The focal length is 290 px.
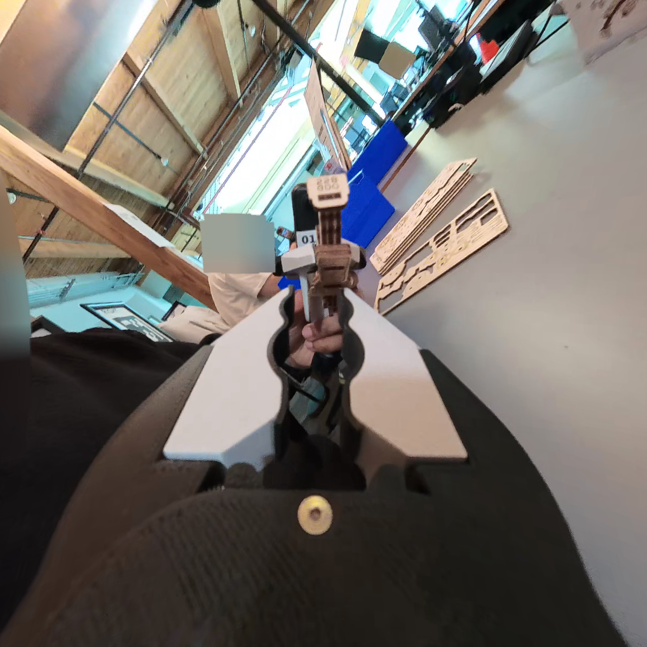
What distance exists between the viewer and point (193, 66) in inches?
159.24

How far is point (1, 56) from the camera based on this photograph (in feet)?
5.458

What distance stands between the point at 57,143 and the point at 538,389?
2.810 m

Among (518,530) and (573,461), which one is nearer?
(518,530)

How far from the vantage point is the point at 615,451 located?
10.9 cm

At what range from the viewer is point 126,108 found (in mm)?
3511

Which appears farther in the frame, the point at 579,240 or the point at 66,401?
the point at 66,401

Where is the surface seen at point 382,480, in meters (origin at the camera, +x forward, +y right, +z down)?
(0.060, 0.012, 0.031)

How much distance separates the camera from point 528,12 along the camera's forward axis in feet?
5.324

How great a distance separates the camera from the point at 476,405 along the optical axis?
7.6 cm

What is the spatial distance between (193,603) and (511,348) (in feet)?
0.598

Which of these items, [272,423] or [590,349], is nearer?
[272,423]

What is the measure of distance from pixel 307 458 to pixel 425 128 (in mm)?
985

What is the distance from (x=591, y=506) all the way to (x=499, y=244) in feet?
0.628

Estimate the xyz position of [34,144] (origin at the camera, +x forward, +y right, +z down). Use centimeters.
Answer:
(197.9, -206.1, -128.0)

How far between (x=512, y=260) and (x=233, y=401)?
8.80 inches

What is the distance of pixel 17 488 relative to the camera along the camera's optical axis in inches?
7.20

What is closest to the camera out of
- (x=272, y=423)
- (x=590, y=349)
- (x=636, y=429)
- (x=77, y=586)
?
(x=77, y=586)

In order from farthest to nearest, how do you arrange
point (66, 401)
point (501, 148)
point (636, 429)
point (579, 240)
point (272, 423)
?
point (501, 148), point (66, 401), point (579, 240), point (636, 429), point (272, 423)

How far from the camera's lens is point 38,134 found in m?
1.800

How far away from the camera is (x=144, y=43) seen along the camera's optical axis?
3009 millimetres

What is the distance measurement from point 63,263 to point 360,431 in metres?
5.801

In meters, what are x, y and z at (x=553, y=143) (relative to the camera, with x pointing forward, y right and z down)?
(0.258, 0.205, -0.161)
